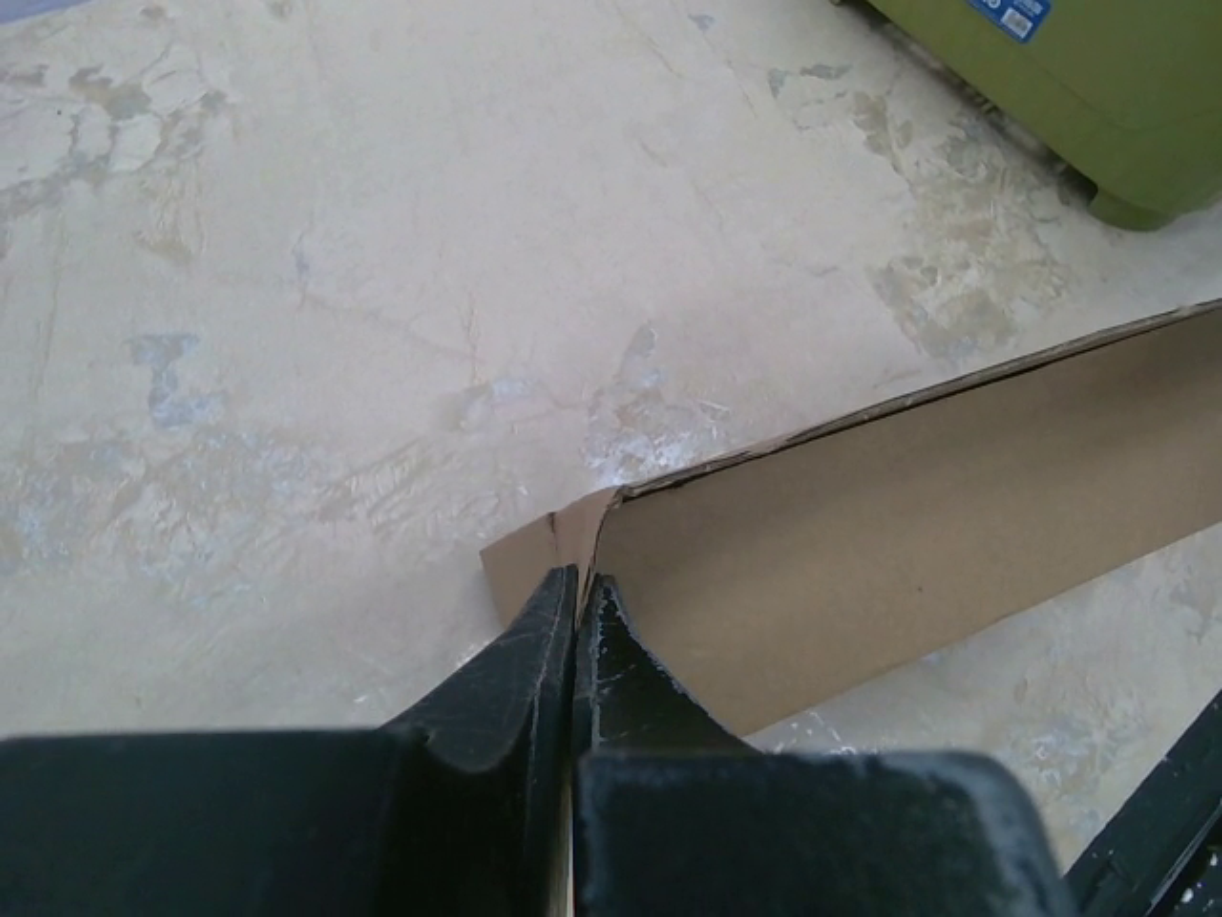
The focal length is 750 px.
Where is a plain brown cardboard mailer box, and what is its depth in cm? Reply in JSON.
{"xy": [787, 568], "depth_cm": 18.2}
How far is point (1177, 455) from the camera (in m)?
0.226
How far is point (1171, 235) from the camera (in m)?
0.516
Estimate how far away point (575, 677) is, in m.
0.094
